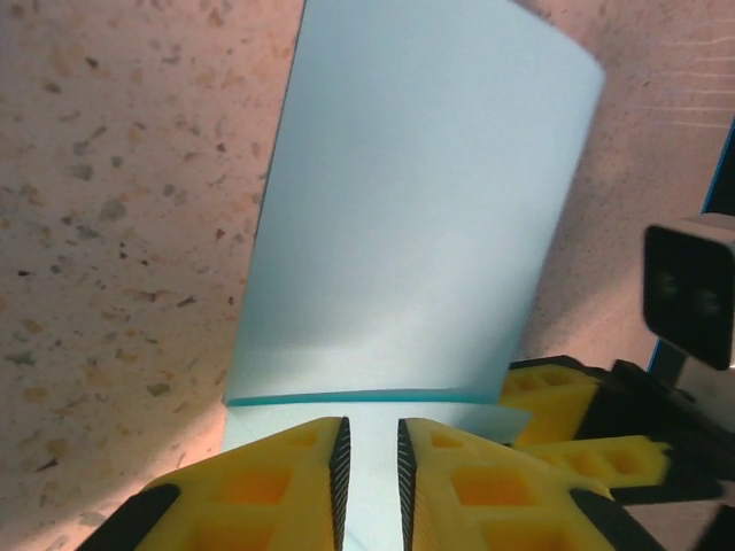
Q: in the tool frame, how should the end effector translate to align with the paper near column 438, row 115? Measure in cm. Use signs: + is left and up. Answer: (-1.6, 5.7)
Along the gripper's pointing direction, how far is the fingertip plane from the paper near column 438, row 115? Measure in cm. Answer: 5.6
